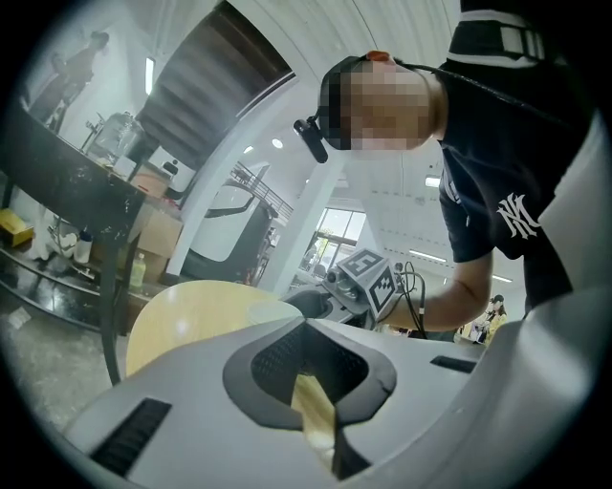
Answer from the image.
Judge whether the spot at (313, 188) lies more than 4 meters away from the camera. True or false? false
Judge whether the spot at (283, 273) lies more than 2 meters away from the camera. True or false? false
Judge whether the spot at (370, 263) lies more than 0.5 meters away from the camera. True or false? false
